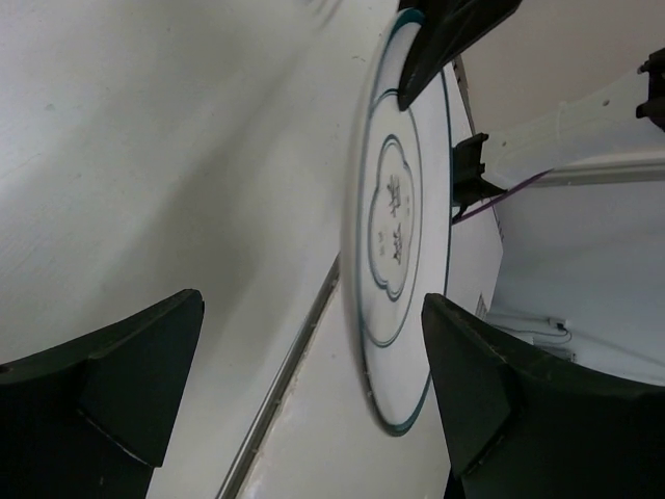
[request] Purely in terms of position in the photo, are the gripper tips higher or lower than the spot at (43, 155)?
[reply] lower
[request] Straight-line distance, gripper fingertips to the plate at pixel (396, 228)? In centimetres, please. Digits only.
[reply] 6.5
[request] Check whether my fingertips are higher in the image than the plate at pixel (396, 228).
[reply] no
